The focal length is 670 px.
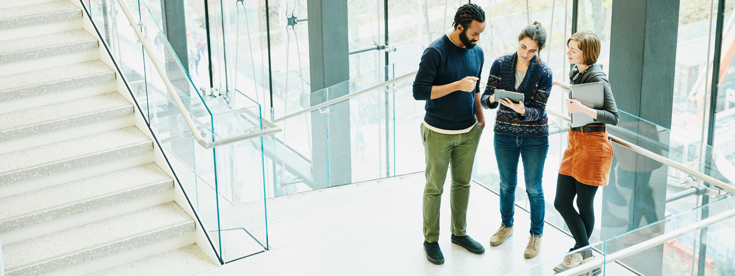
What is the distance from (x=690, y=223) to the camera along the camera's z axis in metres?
3.12

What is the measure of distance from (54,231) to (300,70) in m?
3.98

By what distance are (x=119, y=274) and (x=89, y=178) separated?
0.81 meters

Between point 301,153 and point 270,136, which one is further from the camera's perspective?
point 301,153

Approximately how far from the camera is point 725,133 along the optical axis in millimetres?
5051

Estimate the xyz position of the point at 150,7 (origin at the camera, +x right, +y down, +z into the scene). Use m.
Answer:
(-2.92, -1.75, 9.03)

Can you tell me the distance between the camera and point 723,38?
191 inches

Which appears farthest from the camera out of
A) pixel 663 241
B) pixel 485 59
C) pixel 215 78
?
pixel 215 78

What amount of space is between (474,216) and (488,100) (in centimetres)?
113

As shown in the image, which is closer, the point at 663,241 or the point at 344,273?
the point at 663,241

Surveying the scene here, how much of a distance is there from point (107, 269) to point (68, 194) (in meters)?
0.57

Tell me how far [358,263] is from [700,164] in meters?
2.07

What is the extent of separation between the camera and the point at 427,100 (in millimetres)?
3814

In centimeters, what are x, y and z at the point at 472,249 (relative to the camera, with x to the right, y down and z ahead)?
(64, 69, 413)

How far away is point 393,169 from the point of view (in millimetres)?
5609

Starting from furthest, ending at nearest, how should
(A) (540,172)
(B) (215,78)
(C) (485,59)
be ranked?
(B) (215,78)
(C) (485,59)
(A) (540,172)

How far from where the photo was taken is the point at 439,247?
4.05 m

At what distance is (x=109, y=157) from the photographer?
4.47 m

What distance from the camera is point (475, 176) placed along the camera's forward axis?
5.25 metres

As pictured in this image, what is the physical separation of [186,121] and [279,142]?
1815mm

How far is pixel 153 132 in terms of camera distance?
4.65 meters

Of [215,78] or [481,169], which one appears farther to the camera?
[215,78]

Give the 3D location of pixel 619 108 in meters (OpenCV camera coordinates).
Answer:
(1.72, -0.20, 4.60)
